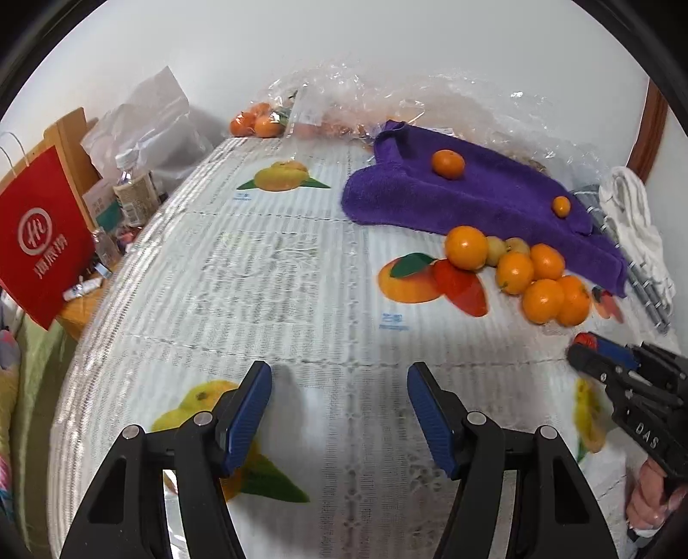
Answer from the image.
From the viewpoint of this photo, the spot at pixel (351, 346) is 0.14 metres away.
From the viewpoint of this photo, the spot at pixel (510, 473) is 0.09 metres away.
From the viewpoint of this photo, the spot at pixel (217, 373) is 0.12 metres away.
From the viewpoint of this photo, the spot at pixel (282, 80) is 0.28 metres away.
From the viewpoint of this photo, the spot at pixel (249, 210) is 0.20 metres away.
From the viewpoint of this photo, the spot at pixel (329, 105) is 0.29 metres away.
